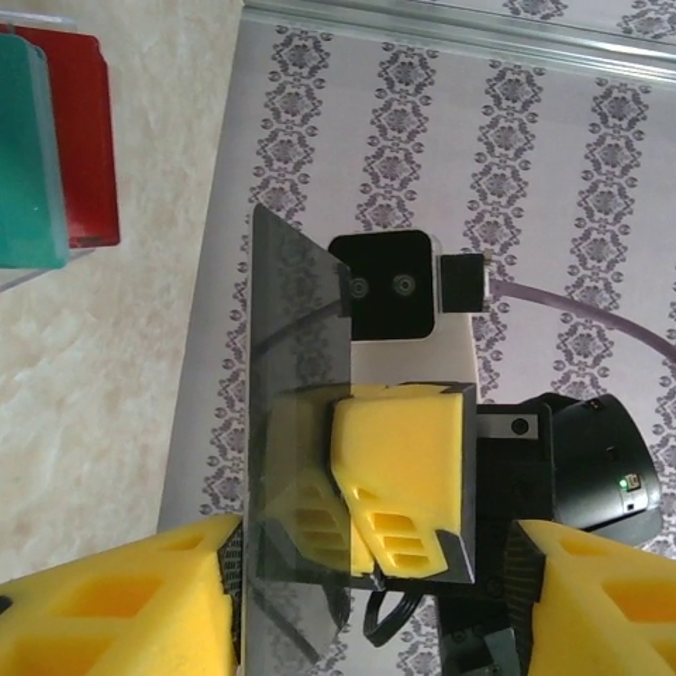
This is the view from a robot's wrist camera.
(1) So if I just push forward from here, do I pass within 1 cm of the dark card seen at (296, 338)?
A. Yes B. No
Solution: B.
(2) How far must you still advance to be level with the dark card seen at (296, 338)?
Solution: 0.9 in
